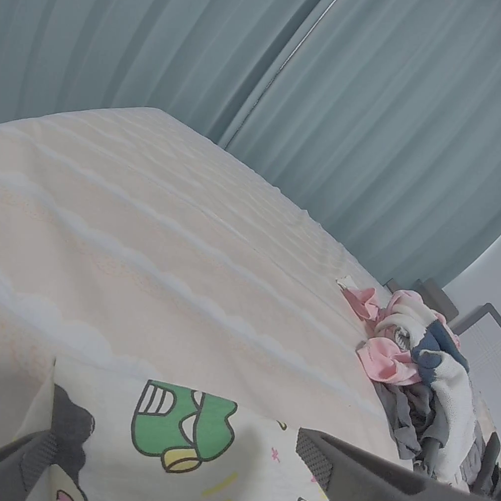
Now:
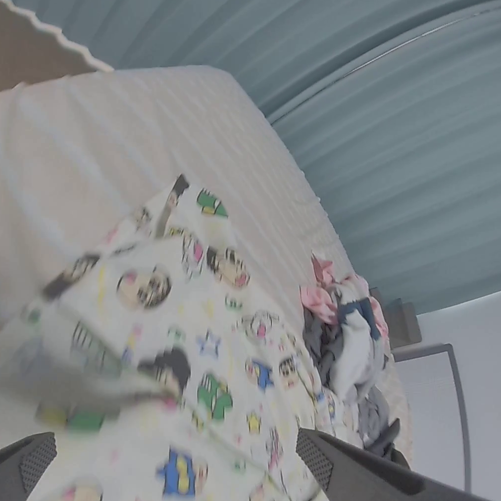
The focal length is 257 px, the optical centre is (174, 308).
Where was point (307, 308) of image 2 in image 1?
[380, 383]
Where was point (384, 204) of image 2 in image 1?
[372, 189]
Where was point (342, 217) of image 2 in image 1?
[334, 220]
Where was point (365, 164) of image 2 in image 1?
[337, 155]
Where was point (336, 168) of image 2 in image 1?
[309, 171]
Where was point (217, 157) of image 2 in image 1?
[163, 200]
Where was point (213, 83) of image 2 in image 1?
[139, 118]
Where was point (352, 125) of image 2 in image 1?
[309, 118]
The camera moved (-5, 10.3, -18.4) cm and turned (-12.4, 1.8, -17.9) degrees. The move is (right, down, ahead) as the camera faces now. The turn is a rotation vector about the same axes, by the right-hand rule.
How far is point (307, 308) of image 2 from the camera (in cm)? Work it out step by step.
Same point in image 1: (380, 383)
Lens distortion: too large to triangulate
Estimated depth ≈ 46.7 cm
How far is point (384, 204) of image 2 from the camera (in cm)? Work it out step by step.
Same point in image 1: (372, 189)
Lens distortion: too large to triangulate
Estimated depth ≈ 103.4 cm
